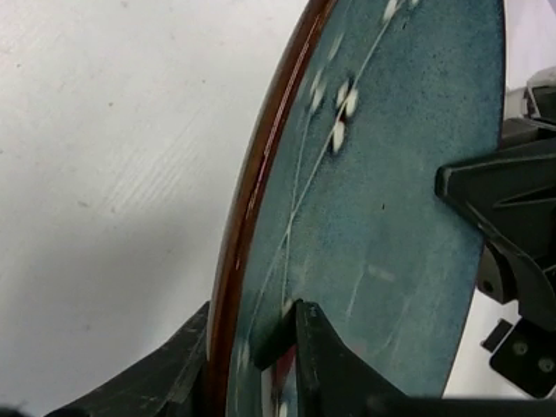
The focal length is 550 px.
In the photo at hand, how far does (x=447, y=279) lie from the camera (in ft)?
0.823

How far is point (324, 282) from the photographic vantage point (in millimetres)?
160

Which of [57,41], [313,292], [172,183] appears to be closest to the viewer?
[313,292]

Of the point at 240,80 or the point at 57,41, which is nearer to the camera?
the point at 57,41

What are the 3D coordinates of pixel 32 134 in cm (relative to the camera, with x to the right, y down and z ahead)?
(-15.0, -4.5, 33.8)

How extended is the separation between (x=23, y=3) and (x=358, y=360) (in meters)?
0.338

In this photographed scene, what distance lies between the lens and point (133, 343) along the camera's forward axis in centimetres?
36.0

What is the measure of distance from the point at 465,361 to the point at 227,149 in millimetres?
357

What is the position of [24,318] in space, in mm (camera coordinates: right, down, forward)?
(-151, 66, 320)

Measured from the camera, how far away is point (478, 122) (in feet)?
0.759

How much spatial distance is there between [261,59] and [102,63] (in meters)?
0.138

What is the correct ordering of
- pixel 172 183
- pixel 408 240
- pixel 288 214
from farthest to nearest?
pixel 172 183
pixel 408 240
pixel 288 214

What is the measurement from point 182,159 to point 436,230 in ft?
0.722

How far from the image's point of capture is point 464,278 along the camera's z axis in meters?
0.262

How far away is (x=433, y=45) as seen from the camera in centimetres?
18.3

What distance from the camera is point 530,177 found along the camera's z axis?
0.800ft

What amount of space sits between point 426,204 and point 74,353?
0.780ft

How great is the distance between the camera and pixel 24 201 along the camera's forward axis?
12.97 inches

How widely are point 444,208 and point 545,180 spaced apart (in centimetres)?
4.9

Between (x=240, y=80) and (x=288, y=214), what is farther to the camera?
(x=240, y=80)

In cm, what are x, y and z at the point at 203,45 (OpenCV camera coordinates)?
(-5.7, -12.3, 42.6)

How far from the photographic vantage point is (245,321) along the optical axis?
0.109 meters

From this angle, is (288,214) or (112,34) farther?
(112,34)
